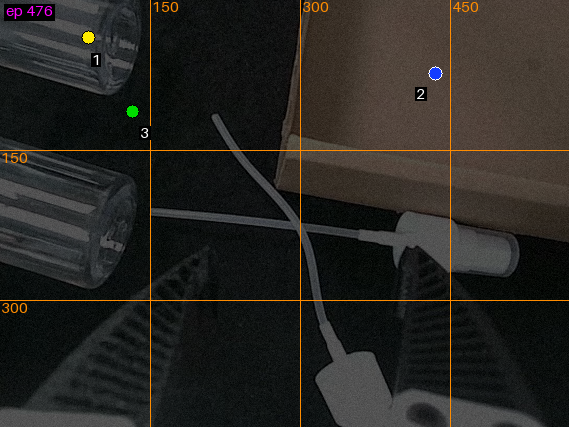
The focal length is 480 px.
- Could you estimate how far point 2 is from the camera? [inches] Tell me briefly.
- The z-distance from the camera to point 2 is 8.2 inches.
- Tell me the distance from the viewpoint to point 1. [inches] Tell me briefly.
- The camera depth at point 1 is 6.4 inches.
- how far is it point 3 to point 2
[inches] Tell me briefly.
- As the crow flies, point 3 to point 2 is 5.1 inches.
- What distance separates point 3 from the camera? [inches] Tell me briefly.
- Point 3 lies at roughly 7.8 inches from the camera.
